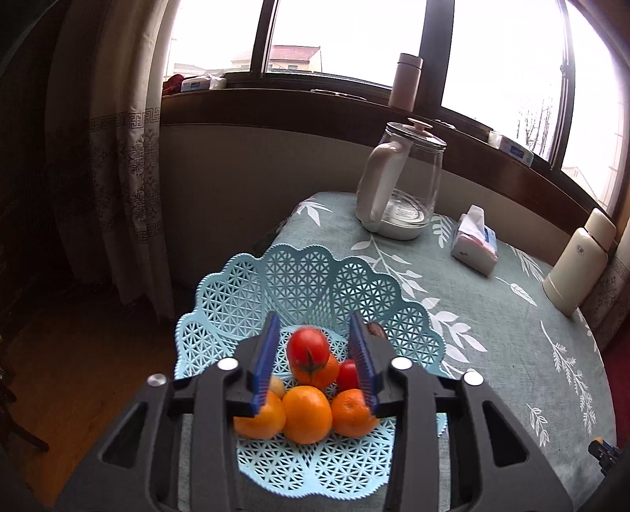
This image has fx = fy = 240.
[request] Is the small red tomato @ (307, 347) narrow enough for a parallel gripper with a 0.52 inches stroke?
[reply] no
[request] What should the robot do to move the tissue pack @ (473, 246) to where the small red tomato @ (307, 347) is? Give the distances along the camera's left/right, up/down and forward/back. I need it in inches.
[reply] left 11.5 inches, down 3.2 inches, back 8.2 inches
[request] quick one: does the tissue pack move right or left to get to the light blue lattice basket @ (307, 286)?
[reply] left
